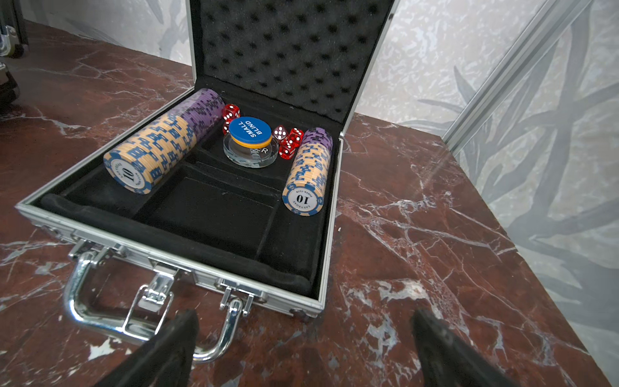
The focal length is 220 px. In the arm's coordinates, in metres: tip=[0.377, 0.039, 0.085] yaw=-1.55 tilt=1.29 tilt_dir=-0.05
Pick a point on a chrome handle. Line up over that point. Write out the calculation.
Chrome handle: at (130, 328)
Where the gripper would land: (277, 361)
Offset right in the image ~ -0.091 m
Offset up in the image ~ 0.008 m
Image right, in the arm's axes = (cos(yaw), sin(yaw)) = (cos(-1.55), sin(-1.55)) = (0.021, -1.000)
Image up, in the arm's axes = (-sin(yaw), cos(yaw)) = (1.000, 0.021)
Move = offset right * image right + offset up * image up = -0.091 * (0.021, -1.000) + 0.008 * (1.000, 0.021) = (0.006, 0.091) m
Goal = tip + move = (0.377, 0.039) + (0.006, 0.091) = (0.383, 0.130) m
Distance to move = sqrt(0.006**2 + 0.091**2) = 0.091 m
Lined up already (within 0.02 m)? 0.091 >= 0.02, so no
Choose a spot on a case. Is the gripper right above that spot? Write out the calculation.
Case: at (284, 57)
Where the gripper would land: (277, 361)
Offset right in the image ~ -0.031 m, after correcting for the viewing angle (in raw pixels, the point is right of the landing spot)
Offset up in the image ~ 0.254 m
Image right, in the arm's axes = (cos(yaw), sin(yaw)) = (cos(-1.55), sin(-1.55)) = (0.021, -1.000)
Image up, in the arm's axes = (-sin(yaw), cos(yaw)) = (1.000, 0.021)
Move = offset right * image right + offset up * image up = -0.031 * (0.021, -1.000) + 0.254 * (1.000, 0.021) = (0.253, 0.036) m
Goal = tip + move = (0.377, 0.039) + (0.253, 0.036) = (0.630, 0.075) m
Distance to move = sqrt(0.253**2 + 0.036**2) = 0.256 m
Lined up (within 0.02 m)? 0.256 >= 0.02, so no
